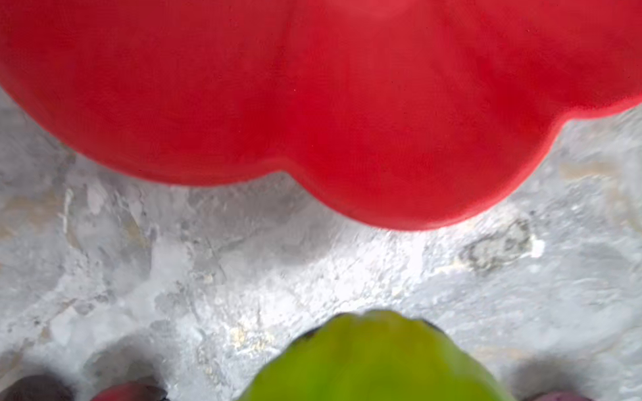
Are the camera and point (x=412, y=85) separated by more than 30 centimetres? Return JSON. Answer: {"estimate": false}
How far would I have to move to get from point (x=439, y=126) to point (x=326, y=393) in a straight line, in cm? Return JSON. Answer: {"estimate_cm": 8.9}
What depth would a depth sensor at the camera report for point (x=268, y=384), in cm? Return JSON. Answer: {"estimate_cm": 8.8}
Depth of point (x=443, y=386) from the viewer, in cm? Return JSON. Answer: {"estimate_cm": 8.0}
